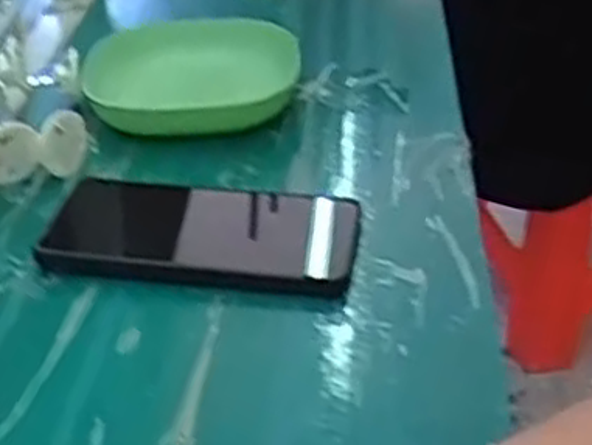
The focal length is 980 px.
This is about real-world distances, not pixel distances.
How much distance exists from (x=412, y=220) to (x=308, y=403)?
0.156 metres

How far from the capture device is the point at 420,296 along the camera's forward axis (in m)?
0.485

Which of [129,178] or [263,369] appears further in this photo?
[129,178]

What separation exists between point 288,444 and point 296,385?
3.5 centimetres

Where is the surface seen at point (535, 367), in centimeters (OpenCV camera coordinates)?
(38.4, 23.3, 162.2)

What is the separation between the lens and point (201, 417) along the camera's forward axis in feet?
1.366

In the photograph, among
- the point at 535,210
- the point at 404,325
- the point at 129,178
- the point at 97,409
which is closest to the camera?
the point at 97,409

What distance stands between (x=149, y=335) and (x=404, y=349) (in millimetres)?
119

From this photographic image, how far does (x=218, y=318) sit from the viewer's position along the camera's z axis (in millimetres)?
470

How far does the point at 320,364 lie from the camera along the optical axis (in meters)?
0.443

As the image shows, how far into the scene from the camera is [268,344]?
456 mm

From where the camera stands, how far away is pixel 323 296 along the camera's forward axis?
1.584 ft

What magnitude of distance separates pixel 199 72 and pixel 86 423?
0.347 metres

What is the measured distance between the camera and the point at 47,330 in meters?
0.470

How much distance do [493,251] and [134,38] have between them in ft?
3.211

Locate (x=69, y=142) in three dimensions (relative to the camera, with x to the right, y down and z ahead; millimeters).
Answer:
(-138, -49, 588)

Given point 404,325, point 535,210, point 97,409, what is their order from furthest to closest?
1. point 535,210
2. point 404,325
3. point 97,409

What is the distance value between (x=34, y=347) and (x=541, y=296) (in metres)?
1.225

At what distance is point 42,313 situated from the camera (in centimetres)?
48.2

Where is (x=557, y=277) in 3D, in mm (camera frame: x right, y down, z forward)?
(402, 84, 1549)

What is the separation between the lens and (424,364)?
44.4 cm

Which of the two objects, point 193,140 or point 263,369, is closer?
point 263,369

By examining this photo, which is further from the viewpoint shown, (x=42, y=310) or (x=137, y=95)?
(x=137, y=95)
